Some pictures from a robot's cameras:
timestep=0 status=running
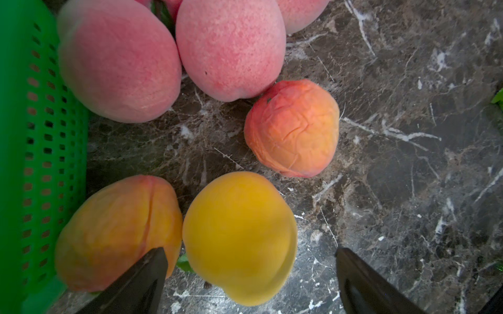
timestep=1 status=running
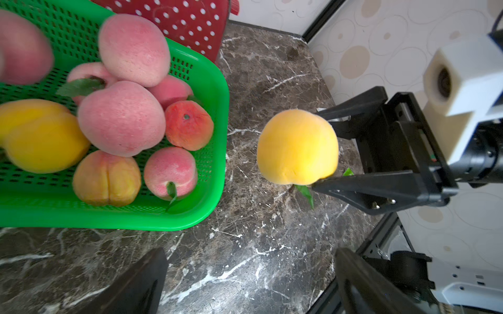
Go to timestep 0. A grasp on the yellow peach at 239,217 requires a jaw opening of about 7.7 centimetres.
